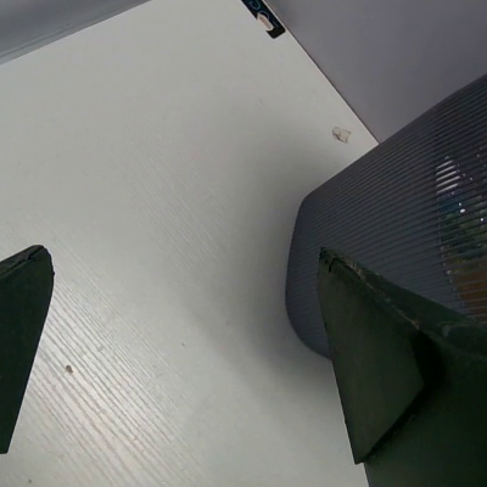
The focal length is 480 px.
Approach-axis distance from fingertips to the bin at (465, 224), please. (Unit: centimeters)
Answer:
Measured along the approach axis, the fingertips are short of the bin at (465, 224) by 10.4 centimeters.
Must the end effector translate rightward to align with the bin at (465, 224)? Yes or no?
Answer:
Yes
